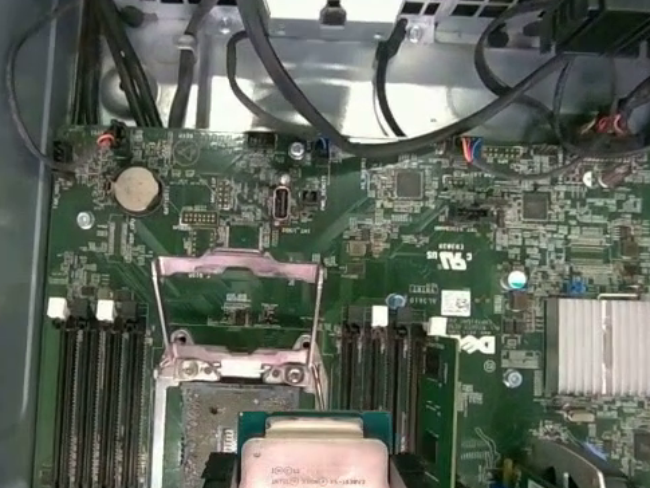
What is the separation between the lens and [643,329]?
234 millimetres

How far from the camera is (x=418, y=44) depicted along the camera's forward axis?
270mm

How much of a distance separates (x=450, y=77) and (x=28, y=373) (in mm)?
239

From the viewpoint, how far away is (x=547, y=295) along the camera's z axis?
0.809ft

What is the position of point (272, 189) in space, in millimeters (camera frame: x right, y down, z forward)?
(-24, -24, 242)

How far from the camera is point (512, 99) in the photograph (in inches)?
9.37

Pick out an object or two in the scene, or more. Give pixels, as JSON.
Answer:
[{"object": "cpu cover", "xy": [239, 263]}]

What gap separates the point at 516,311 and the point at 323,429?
0.410 ft

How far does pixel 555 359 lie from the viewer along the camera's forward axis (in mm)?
235

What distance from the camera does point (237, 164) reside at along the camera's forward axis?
24.2cm

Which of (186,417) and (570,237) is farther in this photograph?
(570,237)

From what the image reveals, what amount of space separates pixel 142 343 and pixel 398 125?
0.505 ft

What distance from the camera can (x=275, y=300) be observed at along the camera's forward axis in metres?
0.236

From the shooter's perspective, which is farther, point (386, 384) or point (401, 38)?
point (401, 38)

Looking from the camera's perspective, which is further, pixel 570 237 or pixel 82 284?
pixel 570 237

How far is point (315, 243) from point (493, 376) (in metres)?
0.099

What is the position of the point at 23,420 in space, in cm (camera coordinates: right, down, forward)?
(-12.9, 7.5, 21.4)

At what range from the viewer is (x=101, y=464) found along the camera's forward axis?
22.0cm
